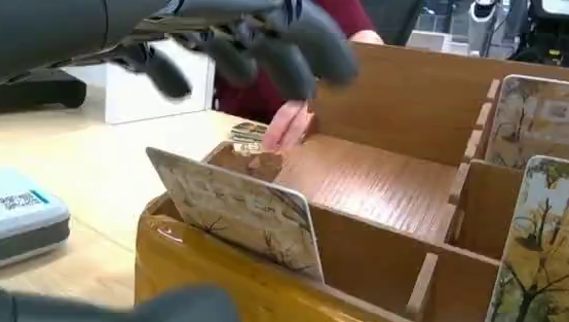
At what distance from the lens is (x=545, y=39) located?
1539 millimetres

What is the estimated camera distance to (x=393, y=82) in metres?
0.234

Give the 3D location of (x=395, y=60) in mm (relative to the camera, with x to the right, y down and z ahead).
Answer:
(56, -51, 231)

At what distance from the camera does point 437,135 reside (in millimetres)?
229

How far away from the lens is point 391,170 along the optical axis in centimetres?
22.3

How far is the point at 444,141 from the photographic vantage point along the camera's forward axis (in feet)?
0.747

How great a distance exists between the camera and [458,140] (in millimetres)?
225

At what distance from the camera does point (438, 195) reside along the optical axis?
0.668 ft

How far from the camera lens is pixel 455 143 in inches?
8.87

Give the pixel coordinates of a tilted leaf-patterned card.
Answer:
[236,210]

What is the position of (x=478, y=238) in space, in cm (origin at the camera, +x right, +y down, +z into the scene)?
(6.7, 2.7, 16.5)
